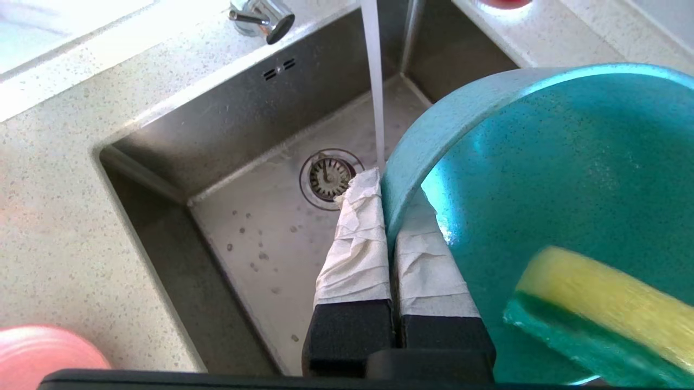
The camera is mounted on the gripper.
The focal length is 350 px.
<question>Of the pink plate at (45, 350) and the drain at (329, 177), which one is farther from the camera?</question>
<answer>The drain.</answer>
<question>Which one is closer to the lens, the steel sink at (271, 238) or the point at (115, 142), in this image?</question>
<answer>The point at (115, 142).</answer>
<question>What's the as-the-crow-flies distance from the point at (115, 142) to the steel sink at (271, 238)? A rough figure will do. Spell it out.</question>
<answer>Two hundred sixty millimetres.</answer>
